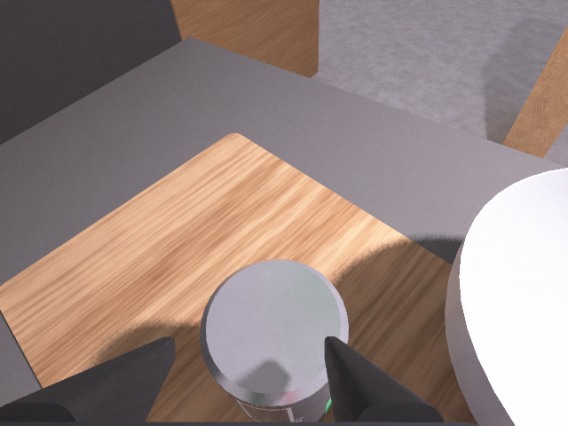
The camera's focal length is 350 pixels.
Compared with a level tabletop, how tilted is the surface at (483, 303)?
43°
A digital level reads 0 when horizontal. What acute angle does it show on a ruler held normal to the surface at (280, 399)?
44°
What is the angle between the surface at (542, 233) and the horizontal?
62°
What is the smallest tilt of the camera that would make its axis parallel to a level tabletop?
52°
